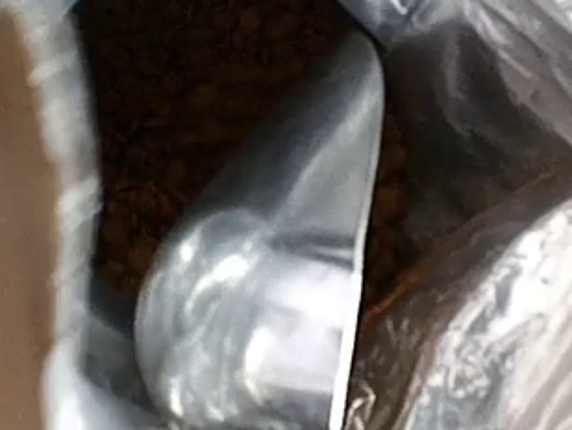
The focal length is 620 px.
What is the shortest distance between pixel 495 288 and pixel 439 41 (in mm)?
57

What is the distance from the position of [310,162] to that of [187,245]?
0.023 metres

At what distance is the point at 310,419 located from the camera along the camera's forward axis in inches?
3.20

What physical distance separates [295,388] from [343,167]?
35 mm

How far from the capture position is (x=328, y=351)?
82mm

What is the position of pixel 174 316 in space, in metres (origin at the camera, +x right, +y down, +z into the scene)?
(-0.016, 0.015, 0.089)

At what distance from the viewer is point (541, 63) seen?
0.107 metres

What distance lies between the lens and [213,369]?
8.6 centimetres

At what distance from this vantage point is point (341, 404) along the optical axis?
0.081 m

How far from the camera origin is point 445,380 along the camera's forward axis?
92 millimetres

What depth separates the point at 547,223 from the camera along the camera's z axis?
0.089 meters

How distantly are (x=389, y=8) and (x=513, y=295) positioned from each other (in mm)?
64

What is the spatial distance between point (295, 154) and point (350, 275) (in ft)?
0.081

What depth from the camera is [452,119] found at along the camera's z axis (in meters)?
0.137

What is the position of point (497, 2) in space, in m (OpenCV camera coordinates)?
(0.038, -0.038, 0.104)

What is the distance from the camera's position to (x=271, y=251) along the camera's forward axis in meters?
0.089

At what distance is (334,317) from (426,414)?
25 millimetres

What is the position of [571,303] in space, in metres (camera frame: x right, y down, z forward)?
(0.043, 0.014, 0.087)
